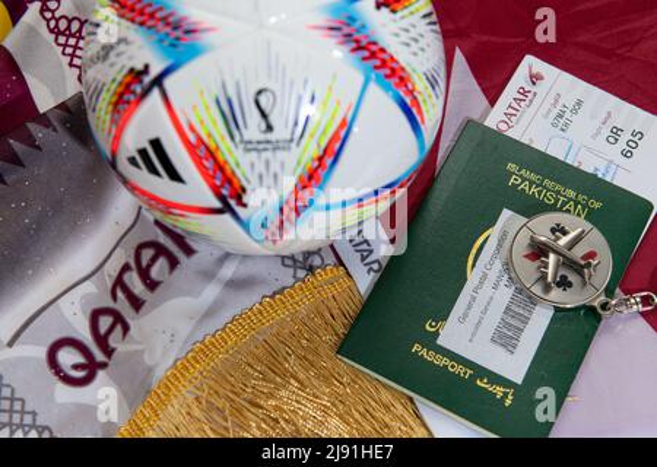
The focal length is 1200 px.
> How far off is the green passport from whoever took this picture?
0.499 m
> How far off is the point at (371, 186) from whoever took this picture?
0.436 m
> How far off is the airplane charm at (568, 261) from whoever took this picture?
0.492 m
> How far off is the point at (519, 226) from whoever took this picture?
0.507 m
